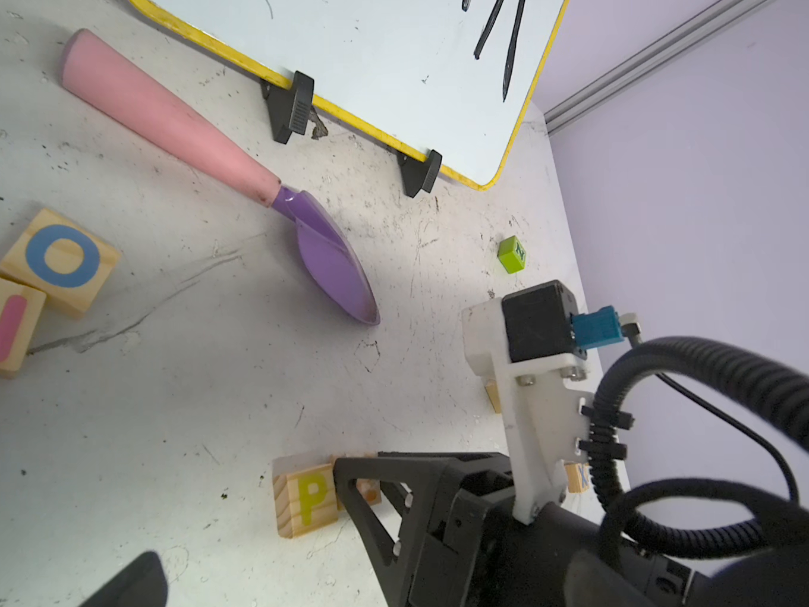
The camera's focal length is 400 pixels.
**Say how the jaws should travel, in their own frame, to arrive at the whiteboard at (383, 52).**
0.8 centimeters right / 13.5 centimeters up / 27.5 centimeters forward

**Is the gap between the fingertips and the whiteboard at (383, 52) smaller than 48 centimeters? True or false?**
true

